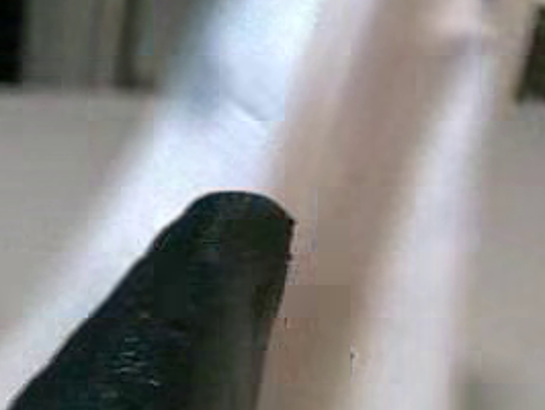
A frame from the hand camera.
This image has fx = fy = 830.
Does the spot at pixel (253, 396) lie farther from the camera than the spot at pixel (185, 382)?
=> yes
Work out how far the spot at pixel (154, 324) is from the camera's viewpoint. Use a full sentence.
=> The camera is separated from the spot at pixel (154, 324) by 7.3 cm.
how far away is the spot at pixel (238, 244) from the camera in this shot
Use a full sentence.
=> From the viewpoint of this photo, the spot at pixel (238, 244) is 8.9 cm away.
